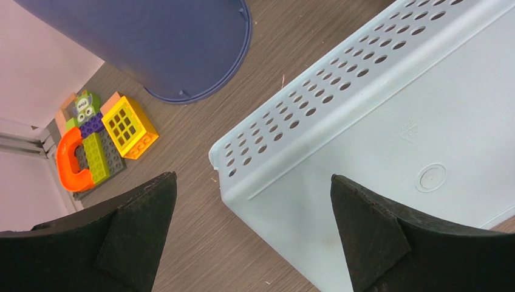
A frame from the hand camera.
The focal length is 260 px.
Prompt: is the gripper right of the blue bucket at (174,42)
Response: yes

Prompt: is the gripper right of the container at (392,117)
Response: no

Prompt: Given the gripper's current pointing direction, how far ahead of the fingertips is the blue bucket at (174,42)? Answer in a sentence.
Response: Looking down the gripper's axis, the fingertips are behind the blue bucket at (174,42) by 9.4 inches.

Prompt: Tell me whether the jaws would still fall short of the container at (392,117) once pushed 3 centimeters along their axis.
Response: yes

